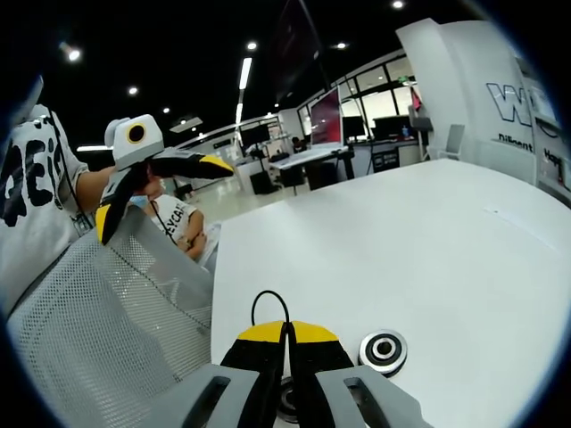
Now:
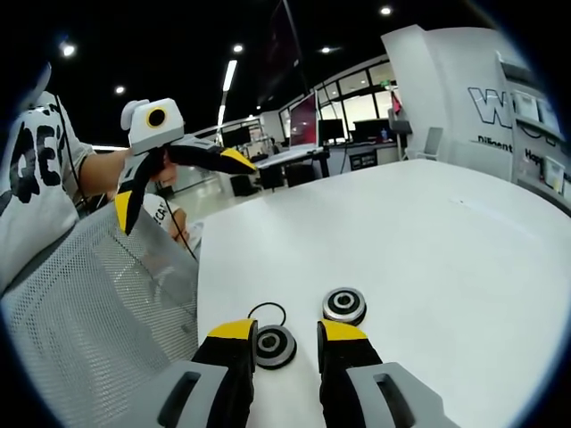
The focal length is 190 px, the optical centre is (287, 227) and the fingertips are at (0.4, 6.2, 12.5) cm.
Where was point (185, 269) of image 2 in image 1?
[193, 280]
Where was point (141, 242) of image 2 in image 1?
[144, 254]
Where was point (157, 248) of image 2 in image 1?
[160, 260]
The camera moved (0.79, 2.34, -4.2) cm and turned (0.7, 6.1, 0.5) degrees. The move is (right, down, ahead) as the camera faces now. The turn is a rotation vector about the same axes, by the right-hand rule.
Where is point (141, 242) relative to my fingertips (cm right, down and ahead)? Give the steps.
Same point in image 1: (144, 254)
Lens distortion: too large to triangulate
Depth by eye ≈ 23.5 cm
Right of the camera ≈ -23.1 cm
Down from the camera ≈ 2.4 cm
From the fingertips = (right, down, depth) − fingertips = (-23.1, 2.4, 23.5) − (0.4, 6.2, 12.5) = (-23.5, -3.8, 11.0) cm
Between the fingers? no
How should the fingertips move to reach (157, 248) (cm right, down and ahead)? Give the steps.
Same point in image 1: (160, 260)
Lens distortion: too large to triangulate
Depth by eye ≈ 26.3 cm
Right of the camera ≈ -21.8 cm
Down from the camera ≈ 3.6 cm
From the fingertips = (right, down, depth) − fingertips = (-21.8, 3.6, 26.3) − (0.4, 6.2, 12.5) = (-22.2, -2.6, 13.8) cm
Between the fingers? no
